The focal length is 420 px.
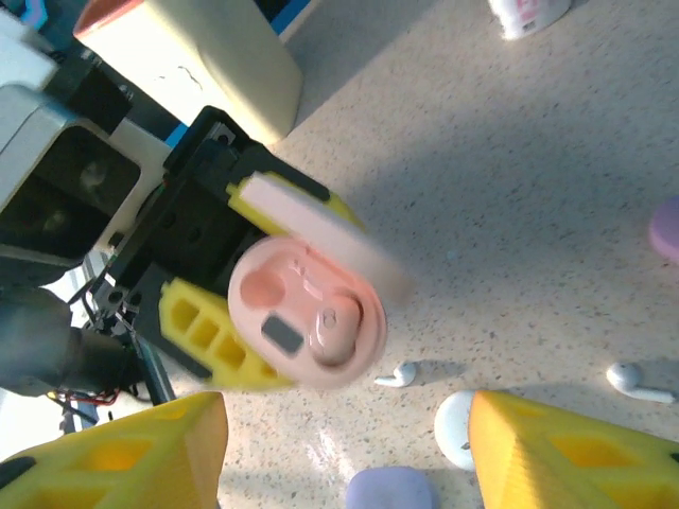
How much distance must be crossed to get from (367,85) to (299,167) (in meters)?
0.121

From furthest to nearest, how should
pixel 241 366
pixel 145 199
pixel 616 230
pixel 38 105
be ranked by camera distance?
pixel 616 230
pixel 145 199
pixel 241 366
pixel 38 105

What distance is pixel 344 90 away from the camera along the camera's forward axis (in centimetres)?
48.5

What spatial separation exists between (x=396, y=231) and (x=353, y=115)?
0.167 metres

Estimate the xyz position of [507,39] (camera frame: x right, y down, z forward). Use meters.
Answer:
(0.160, -0.211, 0.395)

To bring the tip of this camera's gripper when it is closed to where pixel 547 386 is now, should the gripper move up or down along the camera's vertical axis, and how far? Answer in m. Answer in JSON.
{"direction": "down", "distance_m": 0.047}

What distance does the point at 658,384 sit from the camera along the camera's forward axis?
0.237m

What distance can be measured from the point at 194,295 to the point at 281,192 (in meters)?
0.065

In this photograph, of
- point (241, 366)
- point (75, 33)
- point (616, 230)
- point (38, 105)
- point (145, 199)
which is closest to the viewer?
point (38, 105)

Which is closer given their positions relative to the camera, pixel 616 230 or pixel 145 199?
pixel 145 199

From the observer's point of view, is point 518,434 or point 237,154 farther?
point 237,154

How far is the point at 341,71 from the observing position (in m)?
0.502

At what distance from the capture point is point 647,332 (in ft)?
0.817

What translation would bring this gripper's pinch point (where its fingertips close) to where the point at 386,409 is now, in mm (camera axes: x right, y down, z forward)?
(32, 77, 214)

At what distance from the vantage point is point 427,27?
460 millimetres

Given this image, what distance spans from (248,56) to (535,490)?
469mm

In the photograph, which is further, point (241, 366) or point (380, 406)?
point (380, 406)

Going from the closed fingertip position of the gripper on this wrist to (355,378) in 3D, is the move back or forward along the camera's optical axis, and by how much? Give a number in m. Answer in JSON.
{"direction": "forward", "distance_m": 0.037}

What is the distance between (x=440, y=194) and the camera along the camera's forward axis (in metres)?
0.361

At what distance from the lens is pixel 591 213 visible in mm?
293

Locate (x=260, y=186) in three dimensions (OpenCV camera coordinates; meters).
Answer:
(-0.022, -0.020, 0.113)

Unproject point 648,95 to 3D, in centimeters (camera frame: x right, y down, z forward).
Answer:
(23.0, -12.2, 30.7)

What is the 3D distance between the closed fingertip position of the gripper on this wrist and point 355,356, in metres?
0.036

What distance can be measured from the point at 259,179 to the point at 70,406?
1.639 feet

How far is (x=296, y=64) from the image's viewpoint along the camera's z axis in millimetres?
557

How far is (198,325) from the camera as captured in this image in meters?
0.150

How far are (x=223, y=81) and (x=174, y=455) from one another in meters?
0.426
